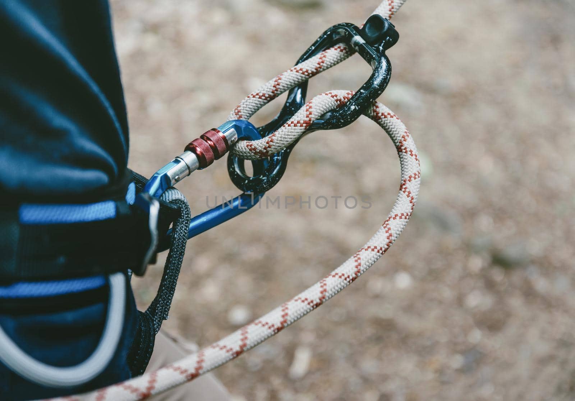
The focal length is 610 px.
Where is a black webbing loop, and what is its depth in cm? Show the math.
Location: (164, 287)
Edge pixels: (138, 374), (183, 196)
Size in the image = sqrt((183 - 138)**2 + (374 - 196)**2) = 184 px
Real size ~ 10.5 cm
Depth = focal length * real size / size in the image = 610 * 10.5 / 184 = 34.8 cm
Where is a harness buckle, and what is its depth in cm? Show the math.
Location: (152, 227)
Edge pixels: (142, 275), (149, 194)
Size in the image = sqrt((149 - 142)**2 + (275 - 194)**2) = 81 px
Real size ~ 4.1 cm
Depth = focal length * real size / size in the image = 610 * 4.1 / 81 = 30.9 cm
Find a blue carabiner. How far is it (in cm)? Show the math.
Location: (201, 161)
Edge pixels: (157, 250), (245, 120)
Size in the image = sqrt((245 - 157)**2 + (250 - 120)**2) = 157 px
Real size ~ 9.6 cm
Depth = focal length * real size / size in the image = 610 * 9.6 / 157 = 37.3 cm
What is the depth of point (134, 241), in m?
0.31
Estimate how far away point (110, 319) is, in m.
0.30
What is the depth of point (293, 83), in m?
0.39
